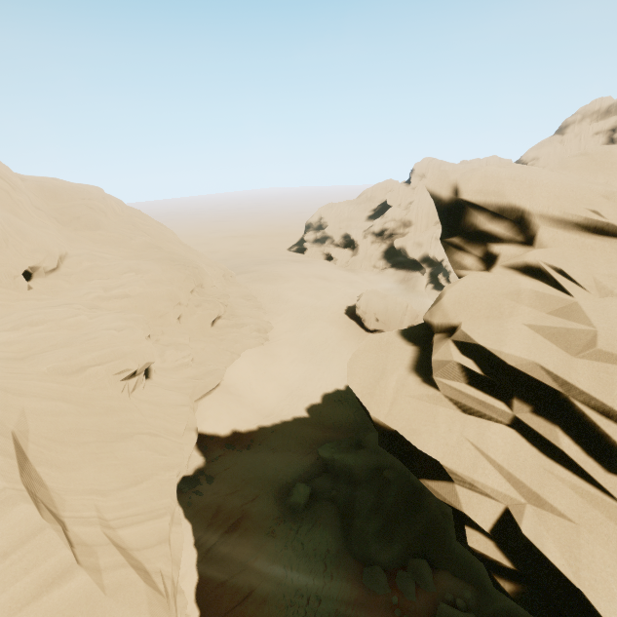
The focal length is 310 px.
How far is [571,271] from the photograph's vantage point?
505 cm

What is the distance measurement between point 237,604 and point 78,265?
2398 centimetres

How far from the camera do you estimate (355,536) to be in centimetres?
1713

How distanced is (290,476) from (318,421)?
338 inches

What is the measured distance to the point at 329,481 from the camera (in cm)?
2095

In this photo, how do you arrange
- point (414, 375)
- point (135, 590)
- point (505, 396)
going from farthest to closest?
point (135, 590), point (414, 375), point (505, 396)

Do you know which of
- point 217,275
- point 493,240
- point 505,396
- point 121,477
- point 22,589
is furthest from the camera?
point 217,275

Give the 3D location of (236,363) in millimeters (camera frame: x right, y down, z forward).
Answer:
(-7517, 5704, 32494)

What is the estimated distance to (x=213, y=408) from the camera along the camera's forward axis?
86.3 feet

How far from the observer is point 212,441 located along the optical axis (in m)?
24.2

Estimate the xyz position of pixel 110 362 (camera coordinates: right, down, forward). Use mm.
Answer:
(-10428, 2834, 16424)

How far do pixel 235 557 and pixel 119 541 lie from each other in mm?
8353

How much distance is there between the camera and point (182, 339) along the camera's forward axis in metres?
27.3

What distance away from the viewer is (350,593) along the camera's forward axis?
1486 centimetres

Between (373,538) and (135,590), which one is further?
(373,538)

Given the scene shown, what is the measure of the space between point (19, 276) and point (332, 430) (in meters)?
26.0

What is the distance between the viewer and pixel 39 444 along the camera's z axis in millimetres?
11154

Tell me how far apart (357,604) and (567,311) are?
55.0ft

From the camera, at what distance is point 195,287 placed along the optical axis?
107 feet

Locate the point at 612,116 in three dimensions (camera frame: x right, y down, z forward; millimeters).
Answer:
(77387, -48825, 79449)

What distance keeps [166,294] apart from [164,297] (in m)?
0.30

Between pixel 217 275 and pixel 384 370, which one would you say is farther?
pixel 217 275

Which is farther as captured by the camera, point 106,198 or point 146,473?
point 106,198
